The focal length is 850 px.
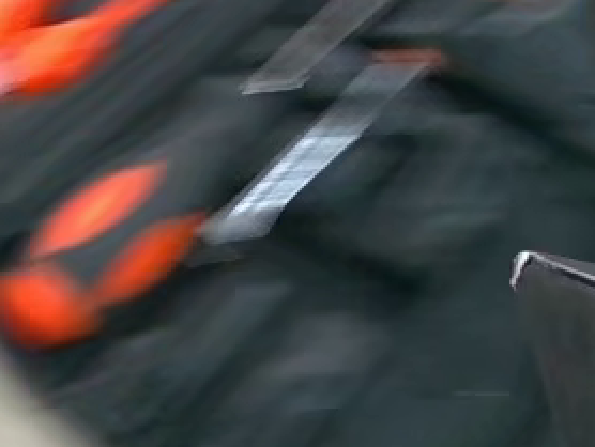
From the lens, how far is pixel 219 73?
9.23 inches

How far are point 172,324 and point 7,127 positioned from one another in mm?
73

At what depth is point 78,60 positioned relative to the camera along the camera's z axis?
23.1 centimetres

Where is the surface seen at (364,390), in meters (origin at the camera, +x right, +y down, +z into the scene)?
(0.014, 0.037, 0.189)

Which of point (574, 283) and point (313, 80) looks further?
point (313, 80)

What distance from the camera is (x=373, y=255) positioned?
0.701 ft

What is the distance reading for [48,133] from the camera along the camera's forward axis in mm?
211

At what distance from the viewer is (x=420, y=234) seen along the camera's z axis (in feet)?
0.71

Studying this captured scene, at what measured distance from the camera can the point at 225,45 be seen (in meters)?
0.24

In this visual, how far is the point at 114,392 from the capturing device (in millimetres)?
171

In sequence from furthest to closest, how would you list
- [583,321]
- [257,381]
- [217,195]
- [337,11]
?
[337,11] > [217,195] > [257,381] > [583,321]

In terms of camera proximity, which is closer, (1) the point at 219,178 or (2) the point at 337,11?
(1) the point at 219,178

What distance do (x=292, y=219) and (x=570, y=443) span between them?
0.407ft

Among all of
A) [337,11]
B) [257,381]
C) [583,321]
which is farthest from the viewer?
[337,11]

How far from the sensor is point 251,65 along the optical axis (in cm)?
23.8

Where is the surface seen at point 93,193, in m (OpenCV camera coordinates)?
(-0.049, -0.007, 0.199)

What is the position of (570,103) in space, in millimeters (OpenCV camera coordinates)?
(76, -34, 253)

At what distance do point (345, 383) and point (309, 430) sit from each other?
1.5 cm

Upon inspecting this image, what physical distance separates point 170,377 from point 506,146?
4.39 inches

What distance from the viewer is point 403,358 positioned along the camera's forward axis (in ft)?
0.65

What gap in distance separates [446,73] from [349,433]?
0.386 ft

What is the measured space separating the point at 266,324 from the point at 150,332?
2.6cm

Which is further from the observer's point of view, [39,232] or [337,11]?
[337,11]
